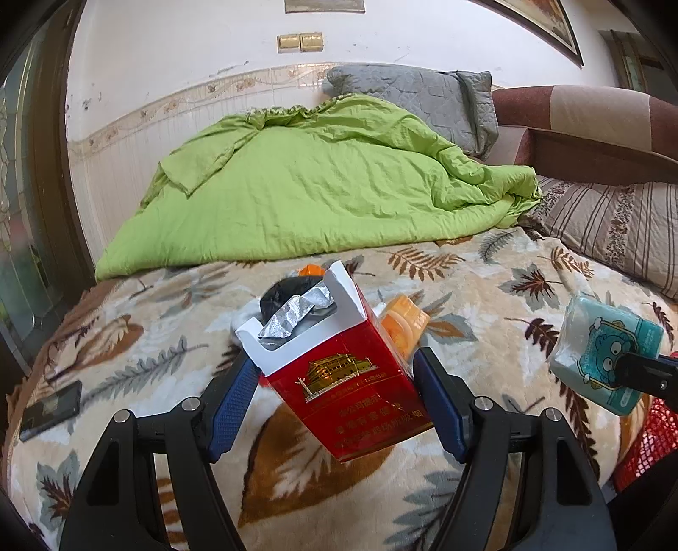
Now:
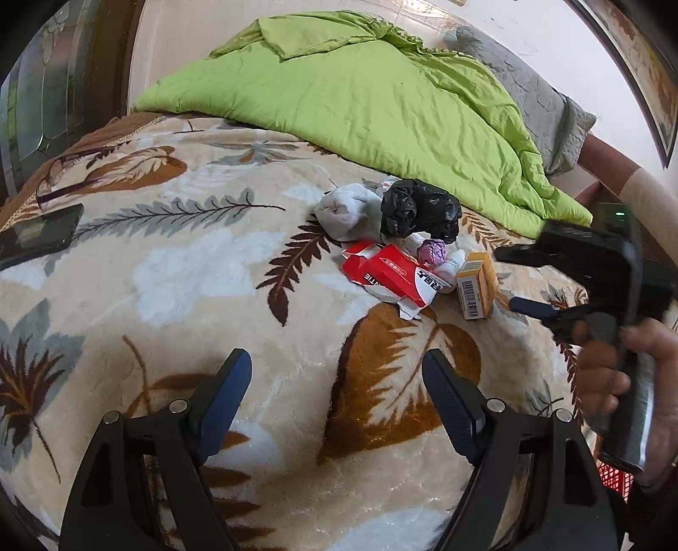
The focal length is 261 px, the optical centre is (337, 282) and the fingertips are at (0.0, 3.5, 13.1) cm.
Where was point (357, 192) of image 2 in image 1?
[248, 311]
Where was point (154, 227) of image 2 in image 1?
[128, 388]
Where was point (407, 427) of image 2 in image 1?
[310, 496]
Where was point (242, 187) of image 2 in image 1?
[179, 336]
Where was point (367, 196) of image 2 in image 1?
[255, 311]
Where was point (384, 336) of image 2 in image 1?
[290, 426]
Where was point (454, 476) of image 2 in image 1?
[370, 532]
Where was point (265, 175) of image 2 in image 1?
[191, 320]
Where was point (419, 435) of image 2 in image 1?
[323, 500]
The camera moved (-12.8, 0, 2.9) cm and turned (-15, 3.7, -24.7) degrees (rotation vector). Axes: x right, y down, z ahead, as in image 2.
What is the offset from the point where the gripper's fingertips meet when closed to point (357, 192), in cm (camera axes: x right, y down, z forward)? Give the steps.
Match in image 1: (248, 311)
Lens distortion: small
With the camera's turn undone = (248, 311) rotated by (15, -3.7, 24.7) degrees = (237, 198)
Shift in x = 237 − 357 = -120 px
Pixels from centre = 237 − 337 = -100 px
Depth = (focal length × move right − pixels from centre × move ahead) ÷ shift = (261 × (-12.8) − (-100) × 2.9) ÷ (-120) = (-3340.8 − (-290)) ÷ (-120) = -3050.8 ÷ (-120) = 25.4 cm
Right of the camera ≈ 1.9 cm
Down from the camera ≈ -9.1 cm
Offset = (right, down, depth) − fingertips = (1.9, -9.1, 25.4) − (0.0, 3.5, 13.1) = (1.9, -12.6, 12.3) cm
Would closing now pinch that exact spot? no
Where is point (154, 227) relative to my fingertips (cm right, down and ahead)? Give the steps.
Match in image 1: (128, 388)
Lens distortion: too large to triangulate
Depth by eye ≈ 19.1 cm
Right of the camera ≈ -16.8 cm
Down from the camera ≈ -5.0 cm
Offset = (right, down, depth) − fingertips = (-16.8, -5.0, 19.1) − (0.0, 3.5, 13.1) = (-16.8, -8.5, 6.0) cm
Would closing now pinch that exact spot? no
